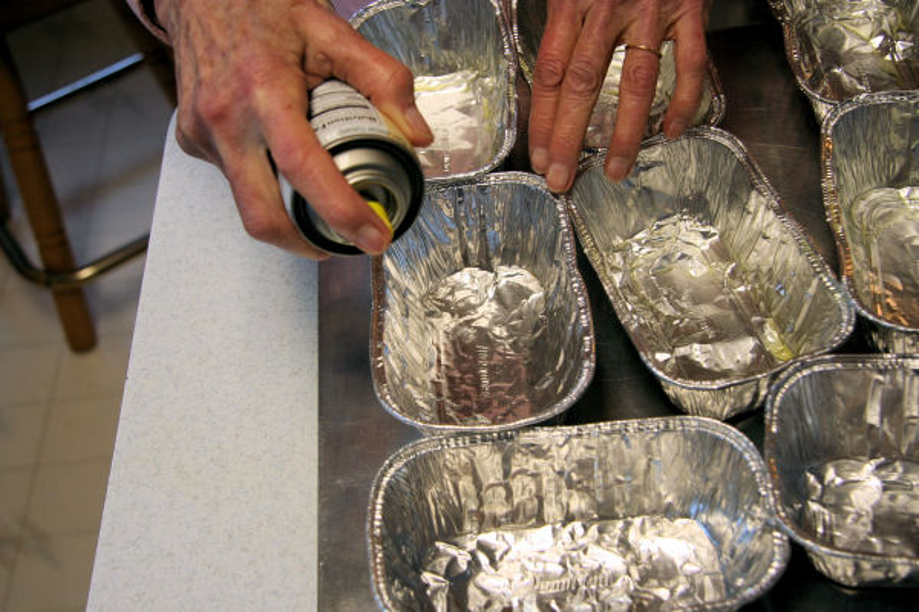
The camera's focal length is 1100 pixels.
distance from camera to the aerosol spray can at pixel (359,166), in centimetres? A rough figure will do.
39 cm.
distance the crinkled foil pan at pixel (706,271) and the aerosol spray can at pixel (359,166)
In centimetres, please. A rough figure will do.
22 cm.
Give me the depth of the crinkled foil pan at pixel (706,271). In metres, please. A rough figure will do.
0.54 m.
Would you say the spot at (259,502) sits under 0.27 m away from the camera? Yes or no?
No.
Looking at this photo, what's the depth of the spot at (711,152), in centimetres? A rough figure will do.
53 cm.
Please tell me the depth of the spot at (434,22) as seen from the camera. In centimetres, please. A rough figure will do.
62 cm.
